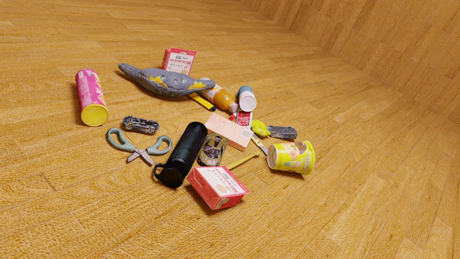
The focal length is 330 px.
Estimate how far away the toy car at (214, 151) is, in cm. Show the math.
Edge pixels: (218, 134), (206, 166)
Real size parallel to the image plane: about 10.3 cm
Size in pixels = sqrt((218 - 206)^2 + (166 - 134)^2) = 34 px
Distance = focal length * real size / size in pixels = 330 * 10.3 / 34 = 100.0 cm
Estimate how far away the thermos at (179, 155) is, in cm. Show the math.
Edge pixels: (206, 127), (161, 182)
Real size parallel to the image plane: about 19.4 cm
Size in pixels = sqrt((206 - 161)^2 + (182 - 127)^2) = 71 px
Distance = focal length * real size / size in pixels = 330 * 19.4 / 71 = 90.2 cm
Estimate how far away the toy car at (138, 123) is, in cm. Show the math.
Edge pixels: (122, 121), (159, 128)
Real size parallel to the image plane: about 10.9 cm
Size in pixels = sqrt((159 - 122)^2 + (128 - 121)^2) = 38 px
Distance = focal length * real size / size in pixels = 330 * 10.9 / 38 = 94.7 cm
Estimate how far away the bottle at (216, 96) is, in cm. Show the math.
Edge pixels: (205, 89), (235, 112)
Real size parallel to the image plane: about 14.4 cm
Size in pixels = sqrt((235 - 205)^2 + (112 - 89)^2) = 38 px
Distance = focal length * real size / size in pixels = 330 * 14.4 / 38 = 125.1 cm
